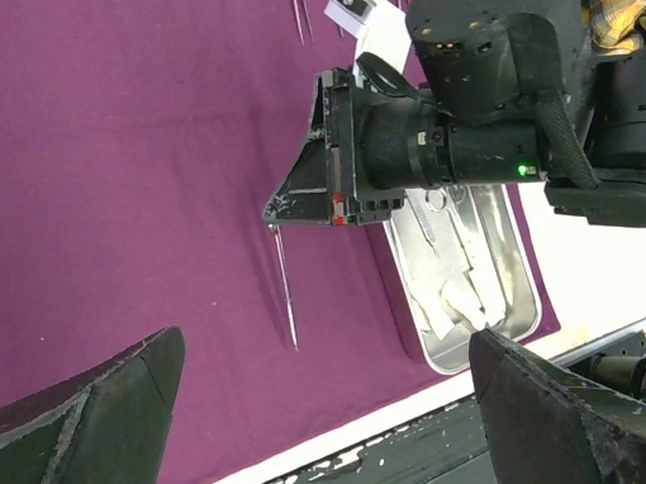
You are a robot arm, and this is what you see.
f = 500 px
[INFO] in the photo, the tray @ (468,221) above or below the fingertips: above
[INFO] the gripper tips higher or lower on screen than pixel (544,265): lower
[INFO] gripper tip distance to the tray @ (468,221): 44 cm
